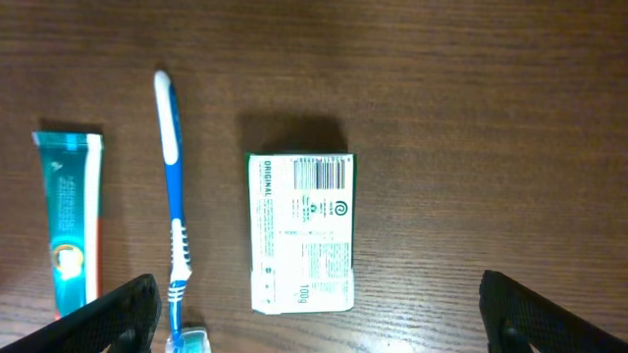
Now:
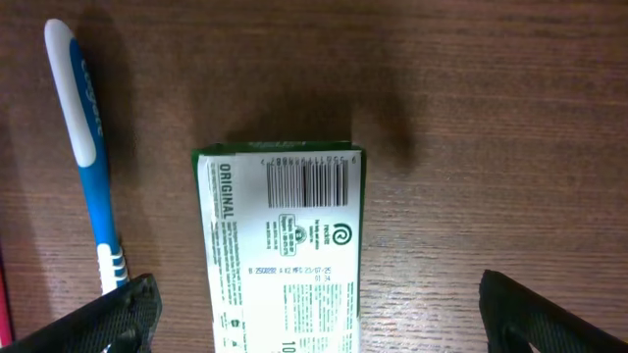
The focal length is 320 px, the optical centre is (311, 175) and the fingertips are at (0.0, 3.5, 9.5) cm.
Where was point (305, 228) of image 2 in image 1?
[317, 204]
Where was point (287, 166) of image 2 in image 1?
[307, 162]
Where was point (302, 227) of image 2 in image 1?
[315, 203]
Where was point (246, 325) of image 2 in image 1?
[276, 272]
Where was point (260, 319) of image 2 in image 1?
[285, 267]
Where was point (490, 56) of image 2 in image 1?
[438, 95]
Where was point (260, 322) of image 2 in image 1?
[285, 269]
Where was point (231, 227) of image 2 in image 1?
[269, 202]
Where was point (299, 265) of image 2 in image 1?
[313, 229]
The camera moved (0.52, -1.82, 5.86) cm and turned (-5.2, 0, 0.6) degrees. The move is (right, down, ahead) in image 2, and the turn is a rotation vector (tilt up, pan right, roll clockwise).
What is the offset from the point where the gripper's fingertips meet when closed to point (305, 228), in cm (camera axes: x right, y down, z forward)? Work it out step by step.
Same point in image 1: (317, 204)
Lens distortion: small
With the camera's turn undone = (317, 204) rotated by (5.2, 0, -0.6) degrees = (317, 175)
Parallax in y = 175 - 228 = -53 px
Pixels from centre = 175 - 175 = 0 px
Depth = (focal length * move down - pixels from centre * move ahead) / parallax = (320 * (-1.82) - 0 * 5.86) / (-53) = (-582.4 - 0) / (-53) = -582.4 / (-53) = 11.0 cm
Right of the camera = (x - centre x) * depth / focal length = (305 - 311) * 11.0 / 320 = -0.2 cm
Down from the camera = (y - centre y) * depth / focal length = (228 - 175) * 11.0 / 320 = 1.8 cm
Offset = (right, down, depth) - fingertips = (-0.2, 1.8, 11.0) - (0.0, 3.5, 9.5) = (-0.2, -1.7, 1.5) cm
Would the fingertips close on that exact spot? no
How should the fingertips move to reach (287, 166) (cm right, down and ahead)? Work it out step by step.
Same point in image 1: (307, 162)
Lens distortion: small
With the camera's turn undone = (307, 162) rotated by (5.2, 0, -0.6) degrees = (307, 133)
Parallax in y = 133 - 166 = -33 px
Pixels from centre = 133 - 175 = -42 px
Depth = (focal length * move down - pixels from centre * move ahead) / parallax = (320 * (-1.82) - (-42) * 5.86) / (-33) = (-582.4 - (-246.12)) / (-33) = -336.28 / (-33) = 10.2 cm
Right of the camera = (x - centre x) * depth / focal length = (287 - 311) * 10.2 / 320 = -0.8 cm
Down from the camera = (y - centre y) * depth / focal length = (166 - 175) * 10.2 / 320 = -0.3 cm
Offset = (right, down, depth) - fingertips = (-0.8, -0.3, 10.2) - (0.0, 3.5, 9.5) = (-0.8, -3.8, 0.7) cm
Would the fingertips close on that exact spot? no
